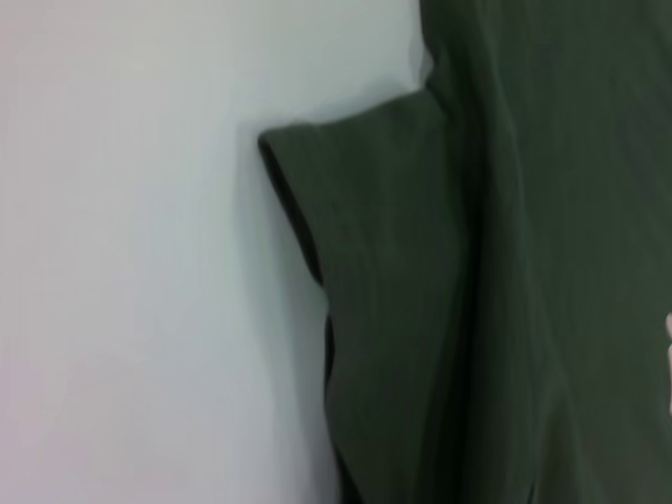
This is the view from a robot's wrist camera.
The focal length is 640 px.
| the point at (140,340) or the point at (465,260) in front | point at (140,340) |
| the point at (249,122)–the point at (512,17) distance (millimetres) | 167 |
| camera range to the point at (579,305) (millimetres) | 279 |
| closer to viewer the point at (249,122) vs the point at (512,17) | point at (249,122) |
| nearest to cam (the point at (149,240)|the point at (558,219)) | point at (149,240) |
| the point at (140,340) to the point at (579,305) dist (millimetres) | 191 |
